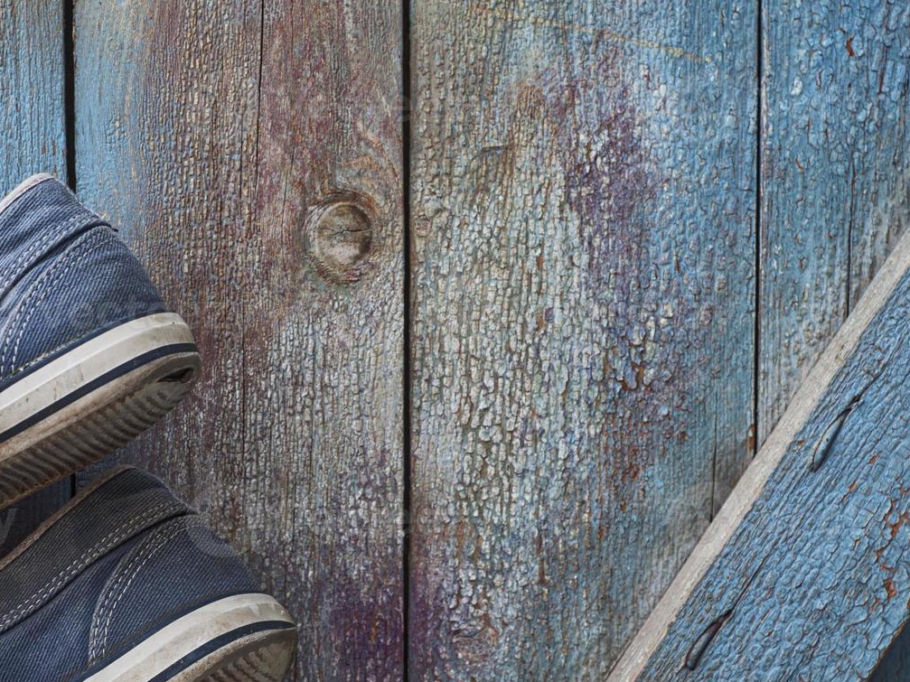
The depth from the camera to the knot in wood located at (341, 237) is 43 centimetres.
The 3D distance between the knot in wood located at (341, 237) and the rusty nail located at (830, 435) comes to 18 centimetres.
